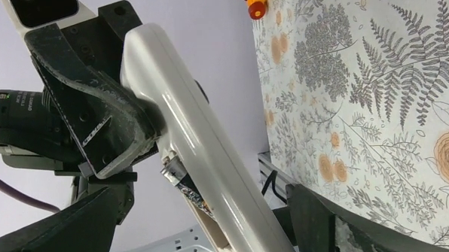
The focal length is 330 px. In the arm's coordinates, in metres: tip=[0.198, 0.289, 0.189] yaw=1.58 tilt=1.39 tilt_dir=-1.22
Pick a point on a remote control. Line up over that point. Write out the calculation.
Remote control: at (207, 158)
Where the gripper would land: (203, 194)
Gap right in the picture ≈ -0.009 m
Gap up in the picture ≈ 0.022 m
Picture right, in the arm's axes = (cos(yaw), sin(yaw)) = (cos(1.58), sin(1.58)) = (-0.009, 1.000)
Picture up, in the arm's axes = (-sin(yaw), cos(yaw)) = (-1.000, -0.009)
Move = gap right × picture right + gap up × picture up = -0.009 × (-0.009, 1.000) + 0.022 × (-1.000, -0.009) = (-0.022, -0.009) m
Target = tip + move = (0.198, 0.289) + (-0.022, -0.009) = (0.176, 0.280) m
Distance to move = √((-0.022)² + (-0.009)²) = 0.024 m
Already lined up (within 0.02 m)? 0.024 ≥ 0.02, so no
